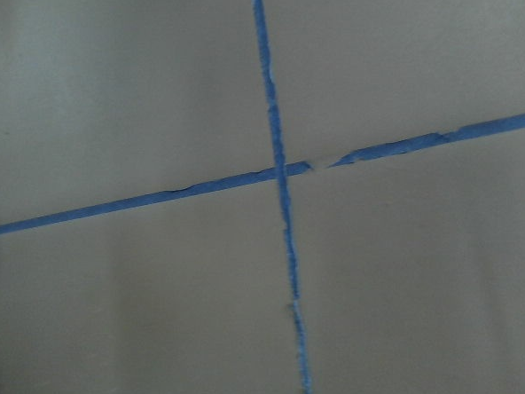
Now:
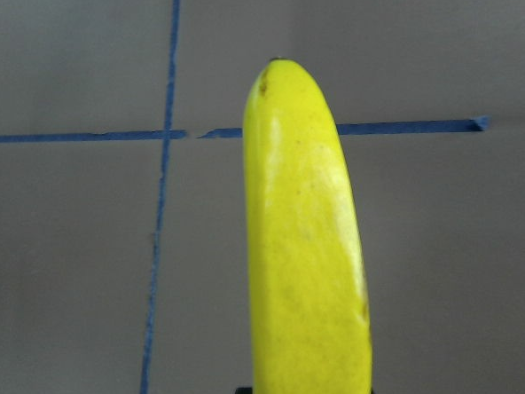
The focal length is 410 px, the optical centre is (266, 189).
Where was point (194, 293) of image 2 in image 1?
[376, 376]
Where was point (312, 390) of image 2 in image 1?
out of view
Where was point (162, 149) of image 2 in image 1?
[279, 191]
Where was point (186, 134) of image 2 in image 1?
[310, 165]
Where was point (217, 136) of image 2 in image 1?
[357, 159]
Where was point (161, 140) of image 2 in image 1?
[275, 180]
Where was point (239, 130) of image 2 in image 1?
[390, 145]
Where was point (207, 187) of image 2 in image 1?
[358, 228]
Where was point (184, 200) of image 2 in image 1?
[327, 252]
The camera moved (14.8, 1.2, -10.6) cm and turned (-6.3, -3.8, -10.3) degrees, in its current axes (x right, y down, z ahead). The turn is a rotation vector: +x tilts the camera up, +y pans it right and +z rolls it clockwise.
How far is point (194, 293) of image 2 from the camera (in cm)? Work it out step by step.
Same point in image 1: (376, 376)
Lens distortion: small
Without the rotation = (376, 376) rotated by (6.3, 3.8, 10.3) degrees = (369, 345)
Shift in x = 369 - 194 = 175 px
Pixels from centre = 369 - 266 = 103 px
Depth = (focal length * move right - pixels from centre * move ahead) / shift = (410 * 14.8 - 103 * (-10.6)) / 175 = (6068 - (-1091.8)) / 175 = 7159.8 / 175 = 40.9 cm
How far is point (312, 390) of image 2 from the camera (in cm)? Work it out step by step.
Same point in image 1: out of view, so can't triangulate
Estimated depth ~ 10.8 cm
